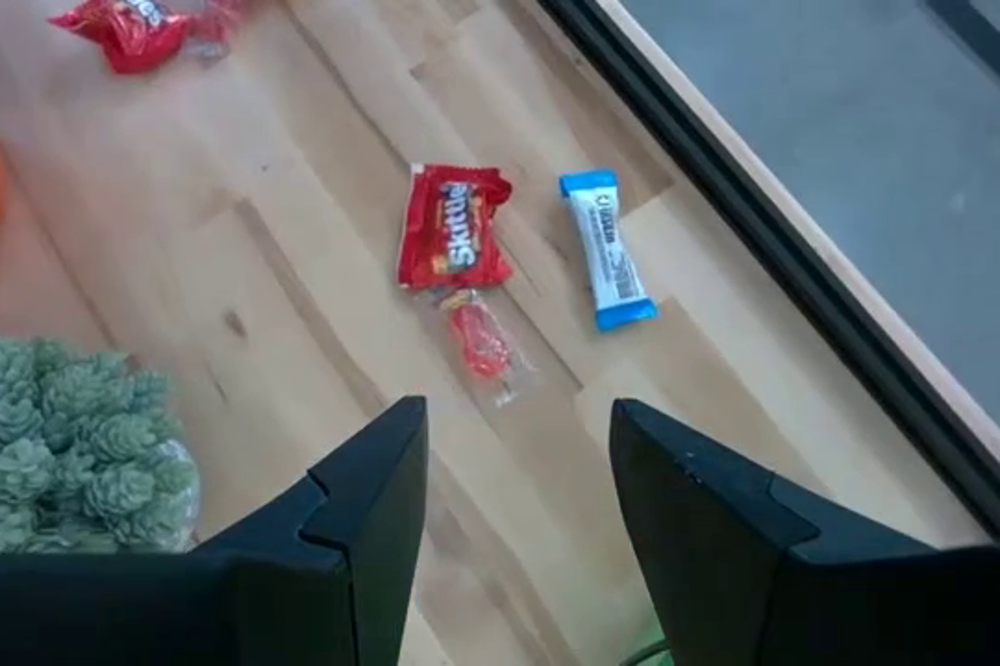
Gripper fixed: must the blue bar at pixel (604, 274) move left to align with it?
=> Yes.
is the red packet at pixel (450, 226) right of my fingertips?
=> No.
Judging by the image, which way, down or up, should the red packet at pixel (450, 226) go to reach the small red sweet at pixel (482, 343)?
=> Down.
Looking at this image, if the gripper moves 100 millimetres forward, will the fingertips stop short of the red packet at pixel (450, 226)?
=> Yes.
